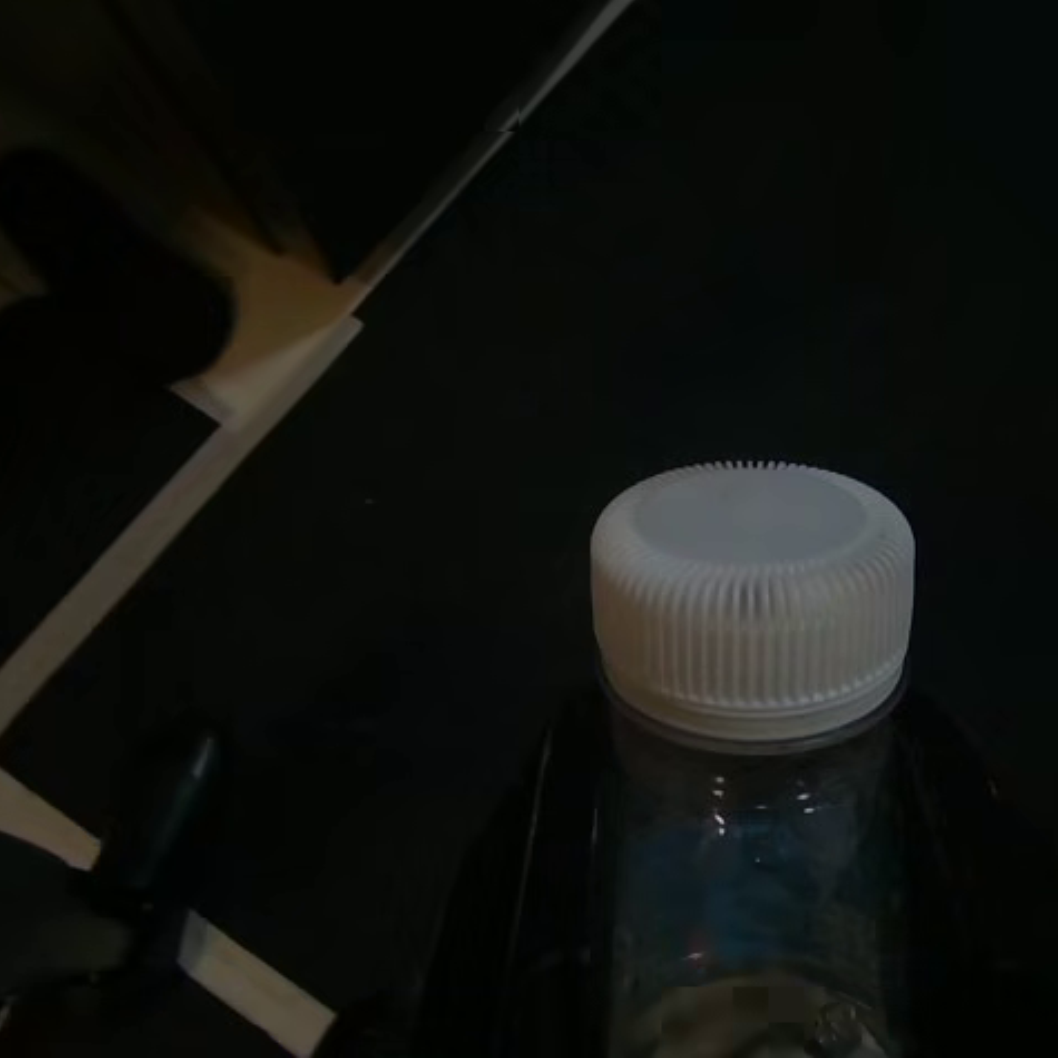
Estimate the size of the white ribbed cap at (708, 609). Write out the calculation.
Real size ≈ 2.7 cm
Opposite edges: (593, 609), (912, 609)
Size in pixels = 912 - 593 = 319 px
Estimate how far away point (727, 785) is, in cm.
7.6
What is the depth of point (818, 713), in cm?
7.3
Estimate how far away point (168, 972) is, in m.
0.51
